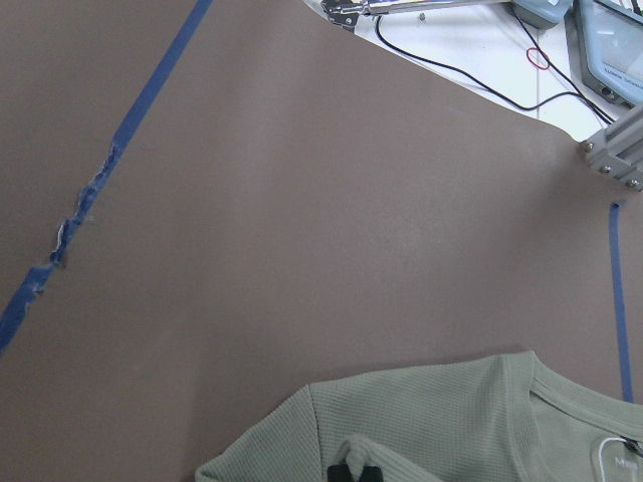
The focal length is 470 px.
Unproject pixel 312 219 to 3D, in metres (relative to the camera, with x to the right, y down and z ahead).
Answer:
(-0.006, -0.017, 0.317)

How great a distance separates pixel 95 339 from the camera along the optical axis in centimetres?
24.2

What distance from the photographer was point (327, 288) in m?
0.299

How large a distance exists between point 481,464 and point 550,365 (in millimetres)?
95

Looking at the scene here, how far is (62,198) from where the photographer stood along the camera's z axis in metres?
0.267

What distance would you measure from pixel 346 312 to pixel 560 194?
244 mm

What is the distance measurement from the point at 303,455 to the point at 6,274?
0.182m

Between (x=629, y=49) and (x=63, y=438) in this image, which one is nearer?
(x=63, y=438)

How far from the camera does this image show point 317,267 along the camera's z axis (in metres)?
0.303

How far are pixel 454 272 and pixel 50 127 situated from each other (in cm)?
28.2

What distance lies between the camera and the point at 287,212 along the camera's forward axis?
313 mm

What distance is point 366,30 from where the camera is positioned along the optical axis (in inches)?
23.00

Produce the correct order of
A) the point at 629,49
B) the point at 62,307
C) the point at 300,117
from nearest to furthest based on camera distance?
the point at 62,307, the point at 300,117, the point at 629,49

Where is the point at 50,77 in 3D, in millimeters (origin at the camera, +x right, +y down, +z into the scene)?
(-172, -106, 296)

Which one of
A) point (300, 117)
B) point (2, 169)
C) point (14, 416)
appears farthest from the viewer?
point (300, 117)

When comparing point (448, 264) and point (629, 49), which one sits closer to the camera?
point (448, 264)

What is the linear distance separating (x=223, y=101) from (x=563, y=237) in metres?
0.295

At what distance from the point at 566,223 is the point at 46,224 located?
1.274 feet

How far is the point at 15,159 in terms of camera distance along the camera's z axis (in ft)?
0.877

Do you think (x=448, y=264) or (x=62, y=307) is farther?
(x=448, y=264)

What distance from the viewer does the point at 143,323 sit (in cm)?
25.3

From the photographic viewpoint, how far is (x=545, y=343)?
1.112ft

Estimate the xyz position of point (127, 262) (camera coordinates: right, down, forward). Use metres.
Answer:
(-0.110, 0.011, 0.263)
